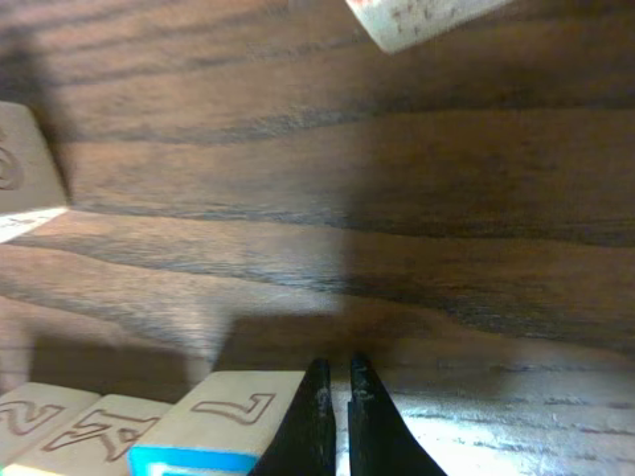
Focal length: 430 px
Please report the distance between the lens and point (111, 222).
A) 11.3 centimeters
B) 5.2 centimeters
C) 24.3 centimeters
-> A
What's the camera depth reading for point (433, 27)?
A) 2.7 centimeters
B) 7.9 centimeters
C) 4.6 centimeters
-> B
Find the depth of point (66, 111).
A) 15.6 centimeters
B) 7.9 centimeters
C) 11.1 centimeters
D) 21.9 centimeters
-> C
